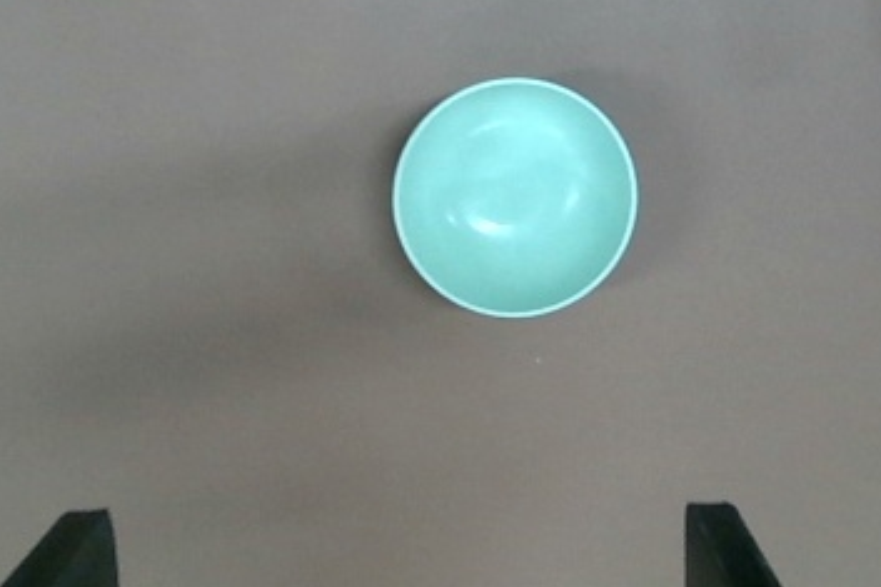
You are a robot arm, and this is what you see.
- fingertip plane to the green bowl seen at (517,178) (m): 0.417
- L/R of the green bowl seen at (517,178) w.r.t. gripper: right
